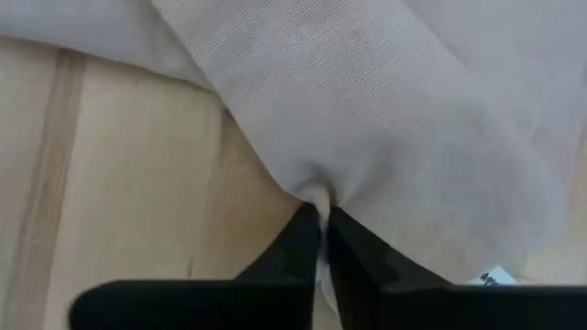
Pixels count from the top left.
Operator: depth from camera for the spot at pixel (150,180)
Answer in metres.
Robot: 0.089
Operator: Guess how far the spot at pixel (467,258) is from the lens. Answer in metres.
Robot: 0.108
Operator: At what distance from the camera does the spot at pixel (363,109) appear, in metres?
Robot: 0.098
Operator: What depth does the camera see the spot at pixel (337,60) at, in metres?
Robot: 0.096
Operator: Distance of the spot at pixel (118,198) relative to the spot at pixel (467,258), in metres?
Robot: 0.120
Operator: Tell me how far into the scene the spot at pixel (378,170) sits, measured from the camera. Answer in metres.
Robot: 0.102
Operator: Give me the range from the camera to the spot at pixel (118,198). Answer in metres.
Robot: 0.088
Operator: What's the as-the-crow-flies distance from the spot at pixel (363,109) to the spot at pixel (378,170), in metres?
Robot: 0.021
